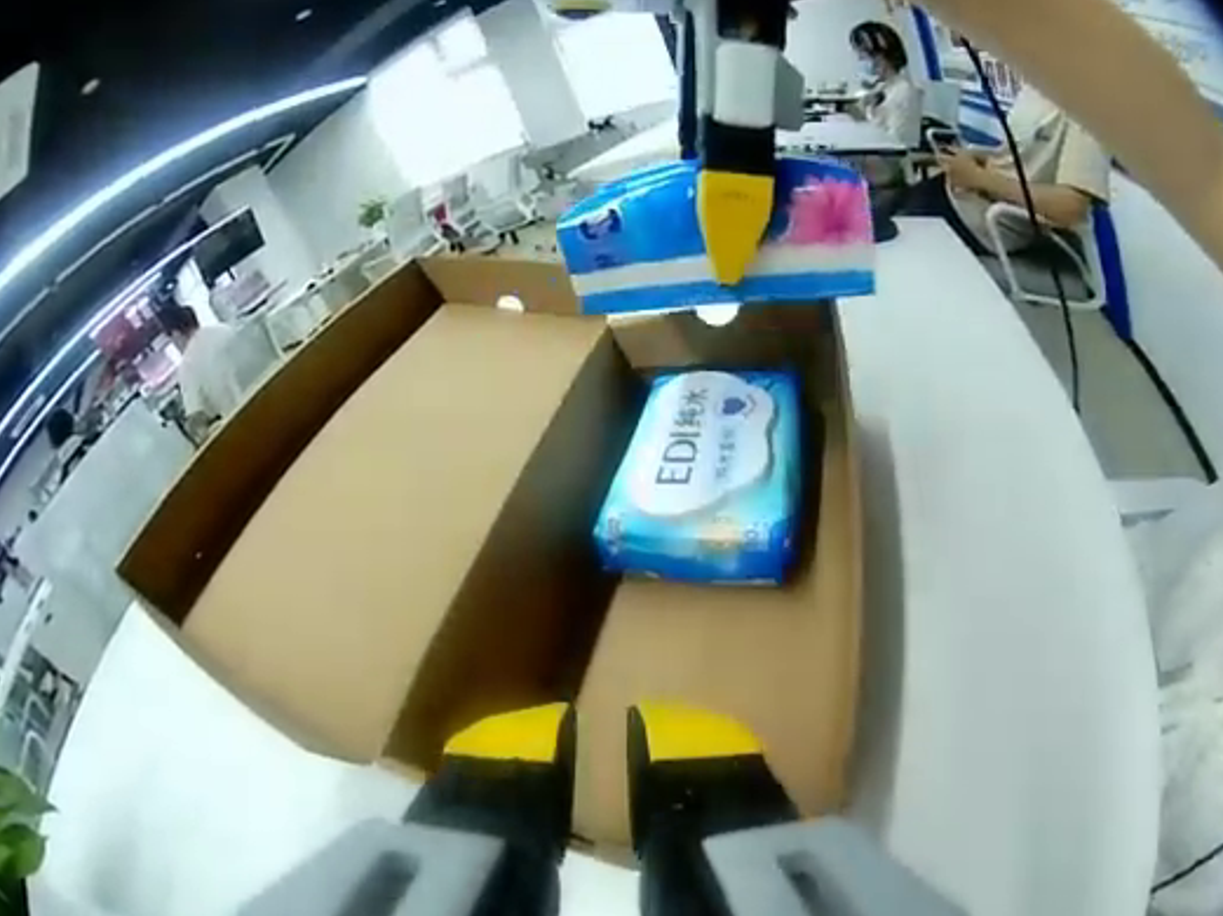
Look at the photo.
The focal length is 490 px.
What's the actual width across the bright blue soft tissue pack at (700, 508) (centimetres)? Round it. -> 10 cm
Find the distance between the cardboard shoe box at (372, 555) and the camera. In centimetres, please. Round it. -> 21 cm
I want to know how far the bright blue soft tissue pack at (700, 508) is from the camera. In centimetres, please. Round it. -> 23 cm
